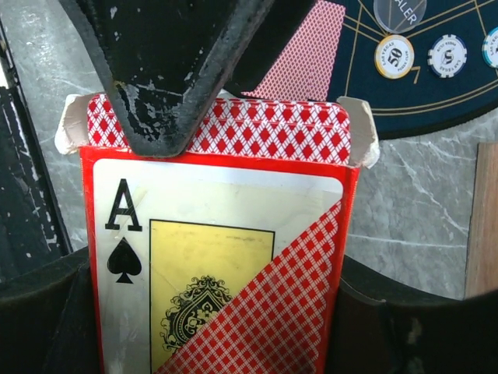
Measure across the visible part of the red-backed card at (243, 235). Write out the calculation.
Actual size ~ 6.2 cm
Edge pixels: (88, 234), (344, 237)
Size in pixels = sqrt((344 - 88)**2 + (237 - 234)**2) = 256 px
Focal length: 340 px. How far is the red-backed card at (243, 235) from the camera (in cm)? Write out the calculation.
Depth = focal length * actual size / size in pixels = 340 * 6.2 / 256 = 8.2 cm
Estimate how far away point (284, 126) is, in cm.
7.5
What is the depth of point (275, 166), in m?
0.076
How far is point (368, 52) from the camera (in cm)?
31.6
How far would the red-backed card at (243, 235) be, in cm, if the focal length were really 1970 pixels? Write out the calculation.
Depth = focal length * actual size / size in pixels = 1970 * 6.2 / 256 = 47.7 cm
